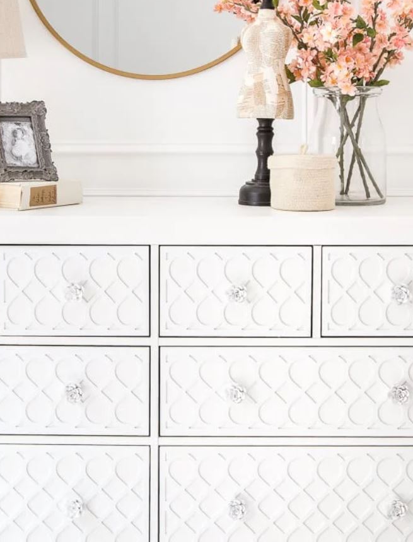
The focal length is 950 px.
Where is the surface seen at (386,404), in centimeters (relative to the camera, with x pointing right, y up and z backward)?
(40, -29, -219)

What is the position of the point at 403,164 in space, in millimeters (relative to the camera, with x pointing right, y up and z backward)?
(533, 287, -2596)

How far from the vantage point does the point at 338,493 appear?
7.22 ft

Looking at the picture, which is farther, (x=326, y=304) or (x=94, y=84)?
(x=94, y=84)

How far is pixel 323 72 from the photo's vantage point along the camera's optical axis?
2265 millimetres

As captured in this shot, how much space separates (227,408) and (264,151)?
644mm

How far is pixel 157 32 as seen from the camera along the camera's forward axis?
8.19ft

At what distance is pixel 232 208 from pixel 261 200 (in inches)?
3.3

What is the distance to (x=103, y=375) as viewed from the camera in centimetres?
215

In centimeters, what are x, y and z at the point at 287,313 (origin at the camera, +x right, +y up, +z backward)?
(18, -9, -214)

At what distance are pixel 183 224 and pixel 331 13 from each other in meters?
0.60

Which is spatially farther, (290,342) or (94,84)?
(94,84)

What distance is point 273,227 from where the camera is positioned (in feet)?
6.87

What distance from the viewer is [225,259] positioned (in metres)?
2.12

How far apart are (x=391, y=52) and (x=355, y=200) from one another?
369 millimetres

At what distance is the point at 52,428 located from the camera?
7.07ft

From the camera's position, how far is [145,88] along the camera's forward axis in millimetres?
2540

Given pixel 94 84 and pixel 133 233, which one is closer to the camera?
pixel 133 233

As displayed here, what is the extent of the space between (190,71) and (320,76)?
0.41 metres

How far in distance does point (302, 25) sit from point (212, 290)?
70 cm

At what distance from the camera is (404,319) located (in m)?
2.16
